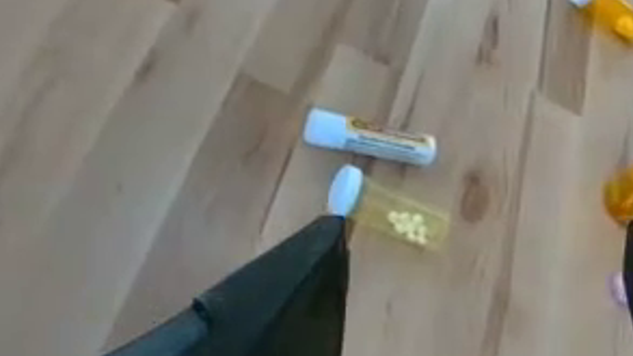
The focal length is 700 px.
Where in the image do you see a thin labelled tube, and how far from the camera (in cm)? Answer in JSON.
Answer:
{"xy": [370, 141], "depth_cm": 38.1}

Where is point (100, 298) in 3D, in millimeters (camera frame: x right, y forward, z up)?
(-89, 320, -51)

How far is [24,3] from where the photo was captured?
0.355m

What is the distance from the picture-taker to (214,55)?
0.381 meters

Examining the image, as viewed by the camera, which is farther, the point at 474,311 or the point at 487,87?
the point at 487,87

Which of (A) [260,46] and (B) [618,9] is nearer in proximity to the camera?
(A) [260,46]

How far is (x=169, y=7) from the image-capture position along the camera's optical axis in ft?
1.252

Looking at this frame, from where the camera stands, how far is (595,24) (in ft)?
1.662

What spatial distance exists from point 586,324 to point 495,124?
0.441 feet

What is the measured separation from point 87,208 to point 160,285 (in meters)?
0.047

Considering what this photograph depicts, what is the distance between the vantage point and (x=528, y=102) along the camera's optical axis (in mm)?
451

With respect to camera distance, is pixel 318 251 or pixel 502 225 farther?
pixel 502 225

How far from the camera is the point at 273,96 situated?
15.13 inches

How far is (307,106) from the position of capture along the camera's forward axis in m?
0.389

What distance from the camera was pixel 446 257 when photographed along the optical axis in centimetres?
38.5

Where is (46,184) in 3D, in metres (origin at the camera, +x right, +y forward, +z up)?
(-0.115, 0.329, -0.002)

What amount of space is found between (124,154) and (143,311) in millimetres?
74

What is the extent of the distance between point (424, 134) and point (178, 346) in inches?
13.87
